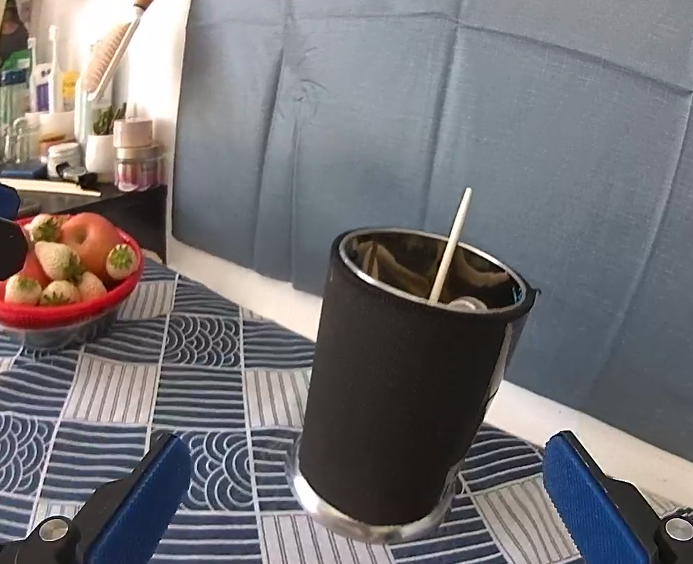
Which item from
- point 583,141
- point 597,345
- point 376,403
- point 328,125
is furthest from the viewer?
point 328,125

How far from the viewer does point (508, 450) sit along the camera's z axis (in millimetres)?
313

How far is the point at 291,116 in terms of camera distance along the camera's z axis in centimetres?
44.7

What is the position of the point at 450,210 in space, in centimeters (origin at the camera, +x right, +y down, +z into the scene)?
(9.3, -6.4, 38.2)

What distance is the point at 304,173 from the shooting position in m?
0.456

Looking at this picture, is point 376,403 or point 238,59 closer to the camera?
point 376,403

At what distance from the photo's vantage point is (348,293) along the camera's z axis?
0.196 metres

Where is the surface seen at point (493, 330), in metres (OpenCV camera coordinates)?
(0.063, 0.020, 0.181)

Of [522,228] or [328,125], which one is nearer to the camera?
[522,228]

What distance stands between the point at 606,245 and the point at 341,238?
23.0 centimetres

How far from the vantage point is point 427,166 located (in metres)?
0.380

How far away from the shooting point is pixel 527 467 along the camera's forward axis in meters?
0.298

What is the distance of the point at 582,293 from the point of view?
33.4 cm

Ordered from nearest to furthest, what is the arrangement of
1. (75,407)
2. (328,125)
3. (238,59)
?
(75,407) < (328,125) < (238,59)

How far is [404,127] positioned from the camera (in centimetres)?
38.1

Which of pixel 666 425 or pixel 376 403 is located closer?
pixel 376 403

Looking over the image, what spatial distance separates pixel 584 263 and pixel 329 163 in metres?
0.261

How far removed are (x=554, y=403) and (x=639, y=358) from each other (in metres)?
0.096

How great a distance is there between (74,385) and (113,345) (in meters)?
0.058

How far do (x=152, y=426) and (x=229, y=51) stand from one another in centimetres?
42.7

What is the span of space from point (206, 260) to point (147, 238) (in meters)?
0.110

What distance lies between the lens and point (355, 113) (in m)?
0.404

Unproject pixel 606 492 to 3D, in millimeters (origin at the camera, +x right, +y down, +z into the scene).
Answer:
(55, 44, 73)
